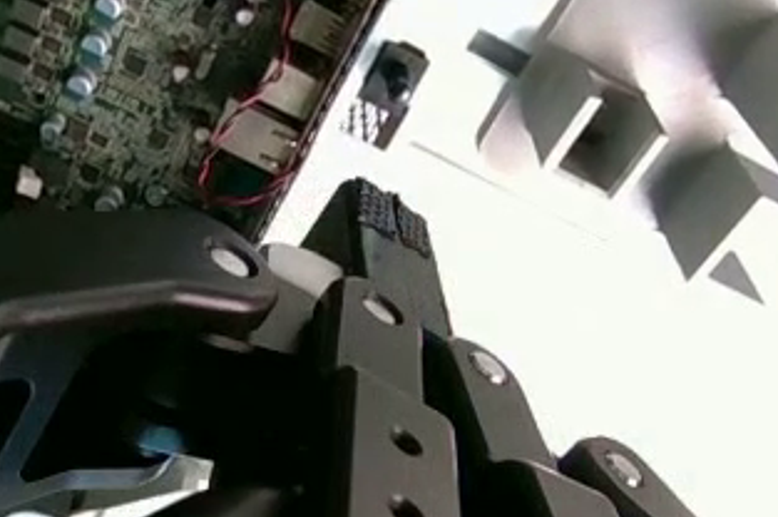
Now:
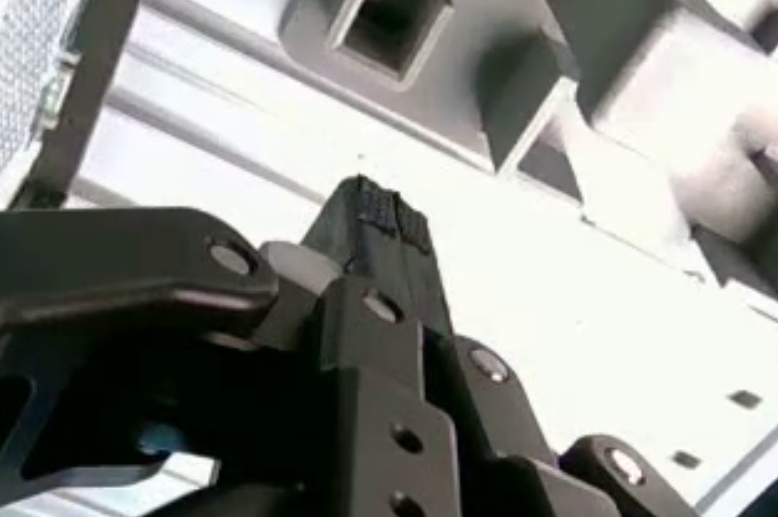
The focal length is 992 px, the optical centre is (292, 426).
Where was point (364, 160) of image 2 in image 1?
[542, 256]
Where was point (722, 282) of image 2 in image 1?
out of view
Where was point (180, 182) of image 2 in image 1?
hidden
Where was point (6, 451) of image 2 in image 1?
on the gripper
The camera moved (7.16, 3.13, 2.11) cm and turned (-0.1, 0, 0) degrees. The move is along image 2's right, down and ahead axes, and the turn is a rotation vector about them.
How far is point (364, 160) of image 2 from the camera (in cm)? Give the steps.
In image 1: (542, 256)
Lens distortion: small
Corrected for the turn = (542, 256) rotated by (0.1, 0, 0) degrees = (542, 254)
Shift in x = 542 − 364 = 178 px
Pixels from centre = 542 − 292 = 250 px
Depth = (focal length × move right − pixels from centre × move ahead) ÷ shift = (992 × 7.16 − 250 × 2.11) ÷ 178 = (7102.72 − 527.5) ÷ 178 = 6575.22 ÷ 178 = 36.9 cm
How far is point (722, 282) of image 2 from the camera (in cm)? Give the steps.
In image 1: out of view, so can't triangulate
Estimated depth ≈ 34.5 cm
